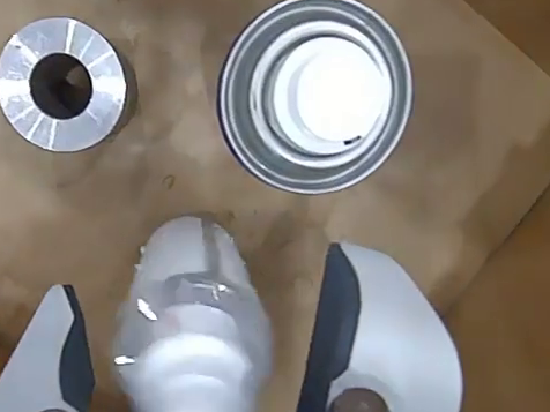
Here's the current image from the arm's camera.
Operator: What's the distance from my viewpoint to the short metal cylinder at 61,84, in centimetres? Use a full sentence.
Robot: From the viewpoint of this photo, the short metal cylinder at 61,84 is 18.4 cm away.
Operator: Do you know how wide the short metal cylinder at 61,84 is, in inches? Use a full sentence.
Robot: The span of the short metal cylinder at 61,84 from edge to edge is 1.5 in.
